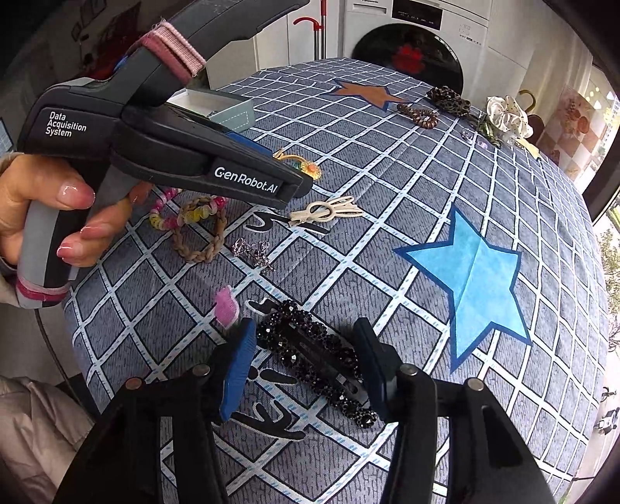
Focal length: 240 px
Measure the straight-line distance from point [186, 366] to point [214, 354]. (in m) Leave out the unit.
0.051
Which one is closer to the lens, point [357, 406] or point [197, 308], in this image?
point [357, 406]
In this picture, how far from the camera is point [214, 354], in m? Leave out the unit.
0.084
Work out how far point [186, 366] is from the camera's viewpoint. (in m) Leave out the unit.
0.115
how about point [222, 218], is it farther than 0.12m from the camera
yes
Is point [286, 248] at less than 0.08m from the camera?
no
